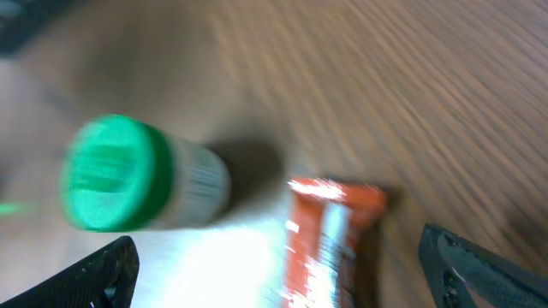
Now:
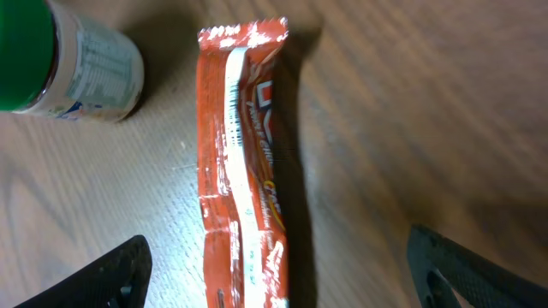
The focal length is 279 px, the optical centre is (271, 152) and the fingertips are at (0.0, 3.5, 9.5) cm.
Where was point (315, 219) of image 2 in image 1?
out of view
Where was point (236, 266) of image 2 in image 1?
out of view
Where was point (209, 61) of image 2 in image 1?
[306, 210]
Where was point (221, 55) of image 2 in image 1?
[316, 208]
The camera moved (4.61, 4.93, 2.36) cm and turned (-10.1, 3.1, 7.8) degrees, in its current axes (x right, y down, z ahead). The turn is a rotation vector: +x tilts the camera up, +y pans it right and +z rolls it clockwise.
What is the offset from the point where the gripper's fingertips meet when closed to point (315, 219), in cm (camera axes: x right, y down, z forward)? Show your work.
Same point in image 1: out of view, so can't triangulate
Estimated depth ≈ 15.0 cm
Right of the camera = (x - centre x) × depth / focal length = (315 - 271) × 15.0 / 279 = 2.4 cm
Down from the camera = (y - centre y) × depth / focal length = (219 - 152) × 15.0 / 279 = 3.6 cm
From the fingertips = (right, down, depth) - fingertips = (2.4, 3.6, 15.0) - (0.0, 3.5, 9.5) = (2.4, 0.1, 5.5) cm
Would closing now pinch that exact spot? no
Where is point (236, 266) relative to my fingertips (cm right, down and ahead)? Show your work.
Same point in image 1: out of view, so can't triangulate
Estimated depth ≈ 13.9 cm
Right of the camera = (x - centre x) × depth / focal length = (236 - 271) × 13.9 / 279 = -1.7 cm
Down from the camera = (y - centre y) × depth / focal length = (266 - 152) × 13.9 / 279 = 5.7 cm
From the fingertips = (right, down, depth) - fingertips = (-1.7, 5.7, 13.9) - (0.0, 3.5, 9.5) = (-1.7, 2.2, 4.4) cm
Would closing now pinch that exact spot? no
